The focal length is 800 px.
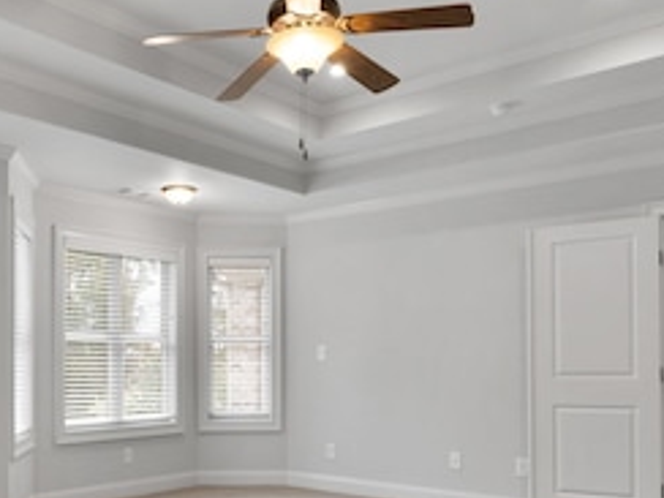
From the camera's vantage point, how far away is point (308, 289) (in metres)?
7.07

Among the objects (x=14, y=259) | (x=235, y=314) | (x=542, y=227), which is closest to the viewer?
(x=14, y=259)

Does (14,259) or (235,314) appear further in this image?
(235,314)

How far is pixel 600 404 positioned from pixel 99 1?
4.01m

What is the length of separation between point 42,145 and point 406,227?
9.79 ft

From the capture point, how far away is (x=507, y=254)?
6.14m

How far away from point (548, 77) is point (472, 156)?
40.6 inches

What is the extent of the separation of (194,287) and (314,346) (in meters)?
1.18

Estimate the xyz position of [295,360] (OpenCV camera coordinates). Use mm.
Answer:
(-344, 1006, 7073)

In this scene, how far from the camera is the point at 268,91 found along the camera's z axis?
5.31m

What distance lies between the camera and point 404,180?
636cm

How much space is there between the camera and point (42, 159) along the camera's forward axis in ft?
16.8

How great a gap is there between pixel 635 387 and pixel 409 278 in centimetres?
183

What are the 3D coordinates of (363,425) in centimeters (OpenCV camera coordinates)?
(24, 148, 663)

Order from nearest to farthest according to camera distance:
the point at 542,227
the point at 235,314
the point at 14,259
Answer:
the point at 14,259, the point at 542,227, the point at 235,314

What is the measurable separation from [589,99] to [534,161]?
2.55 ft

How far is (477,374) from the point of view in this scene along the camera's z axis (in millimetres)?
6136

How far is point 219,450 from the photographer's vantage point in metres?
6.95

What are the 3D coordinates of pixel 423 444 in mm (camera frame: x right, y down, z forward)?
(695, 1555, 6308)

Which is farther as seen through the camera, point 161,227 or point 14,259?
point 161,227

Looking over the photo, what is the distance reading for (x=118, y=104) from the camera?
4.80m

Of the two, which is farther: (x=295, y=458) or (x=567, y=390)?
(x=295, y=458)

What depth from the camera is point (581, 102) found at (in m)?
5.28
